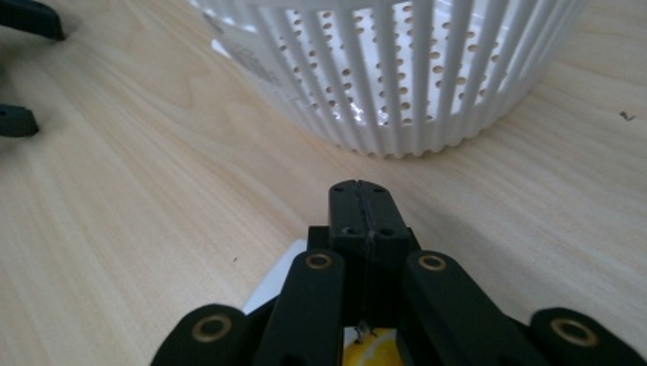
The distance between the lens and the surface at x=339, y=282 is 63 millimetres.
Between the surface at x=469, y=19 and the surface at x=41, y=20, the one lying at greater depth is the surface at x=41, y=20.
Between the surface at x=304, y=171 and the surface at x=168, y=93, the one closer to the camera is the surface at x=304, y=171.
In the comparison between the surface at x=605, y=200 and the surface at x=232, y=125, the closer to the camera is the surface at x=605, y=200.
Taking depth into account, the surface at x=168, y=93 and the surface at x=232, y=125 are 54 millimetres apart.
